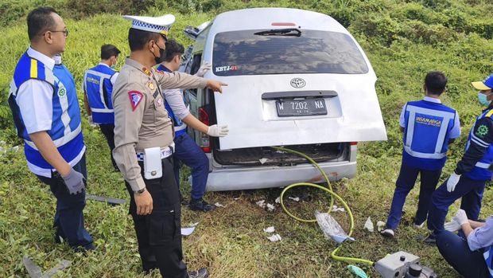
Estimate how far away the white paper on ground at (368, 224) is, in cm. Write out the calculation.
Edges: (368, 216), (368, 231)
Physical size ≈ 14.5 cm
Size in the image = 231 − 216 = 15 px
Focal length ≈ 410 px
Distance = focal length × physical size / size in the image = 410 × 14.5 / 15 = 396.3 cm
